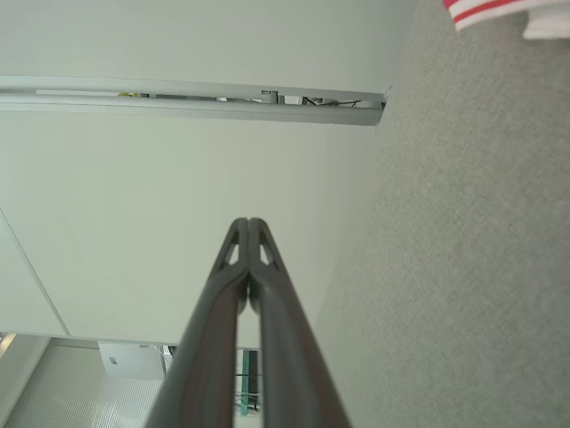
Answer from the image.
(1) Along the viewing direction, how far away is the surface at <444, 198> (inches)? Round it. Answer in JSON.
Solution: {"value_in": 9}
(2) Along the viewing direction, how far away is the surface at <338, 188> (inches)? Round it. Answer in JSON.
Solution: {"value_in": 30}
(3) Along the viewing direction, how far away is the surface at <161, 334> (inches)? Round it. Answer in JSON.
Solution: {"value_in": 46}
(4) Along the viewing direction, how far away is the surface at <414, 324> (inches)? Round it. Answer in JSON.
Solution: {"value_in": 10}
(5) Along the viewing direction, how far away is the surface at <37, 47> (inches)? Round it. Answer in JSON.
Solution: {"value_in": 22}
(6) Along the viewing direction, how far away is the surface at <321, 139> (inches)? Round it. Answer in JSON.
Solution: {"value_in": 27}
